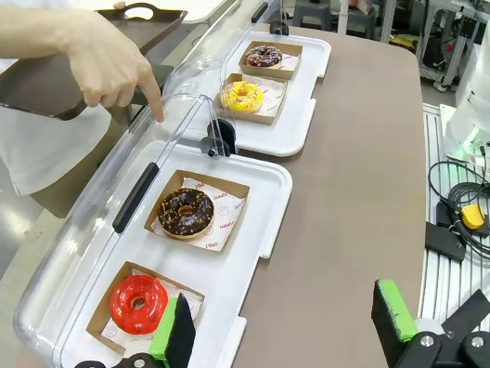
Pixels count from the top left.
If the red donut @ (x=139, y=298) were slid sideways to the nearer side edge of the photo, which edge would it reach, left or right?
Left.

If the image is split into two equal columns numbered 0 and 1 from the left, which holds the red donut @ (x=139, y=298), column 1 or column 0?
Column 0.

